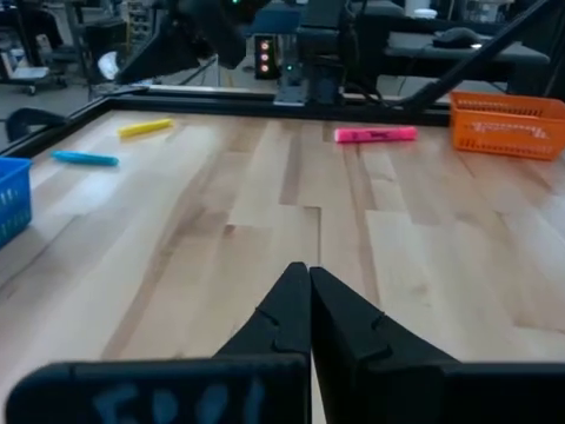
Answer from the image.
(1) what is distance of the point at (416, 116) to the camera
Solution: 599 mm.
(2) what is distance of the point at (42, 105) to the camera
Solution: 3188 mm.
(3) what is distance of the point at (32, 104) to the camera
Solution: 3230 mm.
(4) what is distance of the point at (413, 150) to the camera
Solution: 514 mm.
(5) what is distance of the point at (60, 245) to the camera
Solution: 317 mm.
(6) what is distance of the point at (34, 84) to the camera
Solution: 3541 mm.
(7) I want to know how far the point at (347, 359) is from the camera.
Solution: 67 mm.
